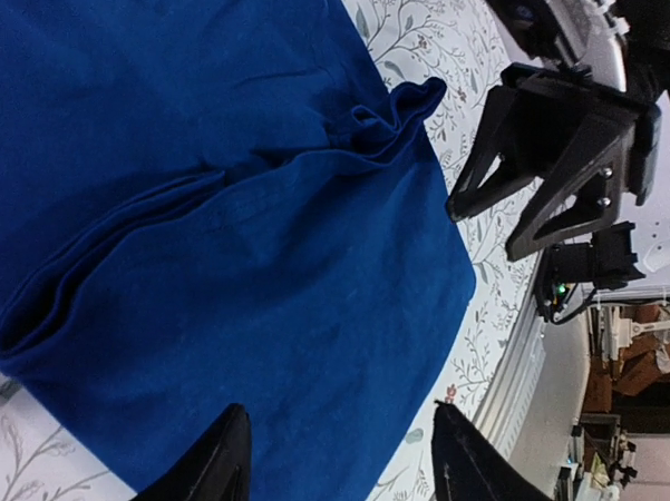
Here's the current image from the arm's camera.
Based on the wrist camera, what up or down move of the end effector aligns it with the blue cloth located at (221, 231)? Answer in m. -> 0.025 meters up
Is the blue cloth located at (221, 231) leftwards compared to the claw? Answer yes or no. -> Yes
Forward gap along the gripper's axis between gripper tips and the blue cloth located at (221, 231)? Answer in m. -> 0.066 meters
